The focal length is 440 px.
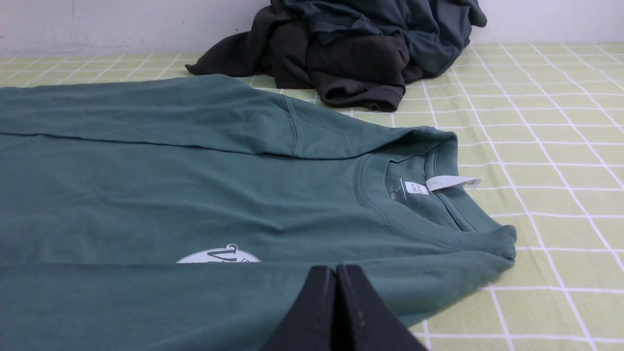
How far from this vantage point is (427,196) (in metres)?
0.39

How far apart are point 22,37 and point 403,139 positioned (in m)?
0.70

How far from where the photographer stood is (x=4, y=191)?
0.43m

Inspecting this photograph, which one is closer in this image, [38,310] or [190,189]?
[38,310]

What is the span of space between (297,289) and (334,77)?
363 millimetres

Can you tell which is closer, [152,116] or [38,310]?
[38,310]

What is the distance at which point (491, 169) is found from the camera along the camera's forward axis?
43.3 centimetres

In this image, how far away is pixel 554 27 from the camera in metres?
0.73

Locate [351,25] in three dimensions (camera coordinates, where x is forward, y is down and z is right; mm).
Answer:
(602, -215, 41)

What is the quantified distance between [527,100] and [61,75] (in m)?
0.67

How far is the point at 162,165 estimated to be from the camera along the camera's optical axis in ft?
1.49

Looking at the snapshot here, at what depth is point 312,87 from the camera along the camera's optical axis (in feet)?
2.01

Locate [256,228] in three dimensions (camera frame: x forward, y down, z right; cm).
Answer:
(37.3, 3.8, -5.5)

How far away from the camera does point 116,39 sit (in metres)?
0.76

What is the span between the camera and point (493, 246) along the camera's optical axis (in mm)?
337

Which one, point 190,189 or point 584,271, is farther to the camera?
point 190,189

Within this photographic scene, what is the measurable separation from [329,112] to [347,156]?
0.08 m

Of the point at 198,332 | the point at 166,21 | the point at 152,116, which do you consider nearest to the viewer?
the point at 198,332

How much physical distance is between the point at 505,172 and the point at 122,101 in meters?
0.46

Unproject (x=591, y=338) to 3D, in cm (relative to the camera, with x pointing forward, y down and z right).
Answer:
(27.7, 9.7, 16.9)

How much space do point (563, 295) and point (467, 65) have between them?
44.7cm

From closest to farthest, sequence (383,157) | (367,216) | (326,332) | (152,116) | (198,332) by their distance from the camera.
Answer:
(326,332) → (198,332) → (367,216) → (383,157) → (152,116)

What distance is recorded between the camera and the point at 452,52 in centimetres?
63.0
